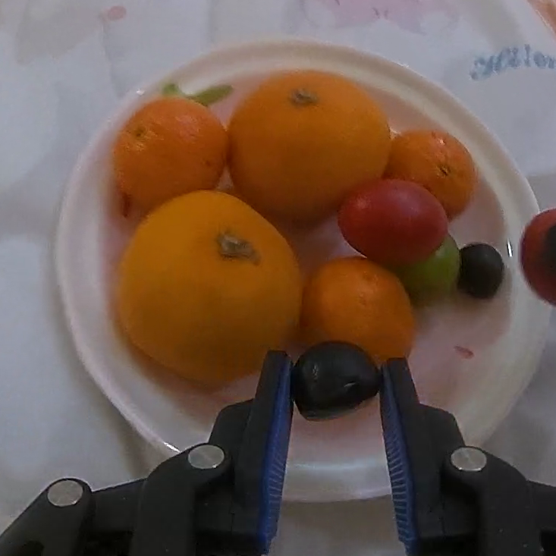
in the frame, does the small red fruit near (391, 221) sit left or right of the plate near (475, 352)?
=> left
The small red fruit near (391, 221) remains still. In the picture, must the plate near (475, 352) travel down or up to get to it?
=> up
Is the small red fruit near (391, 221) thinner than 80 millimeters across?
=> yes
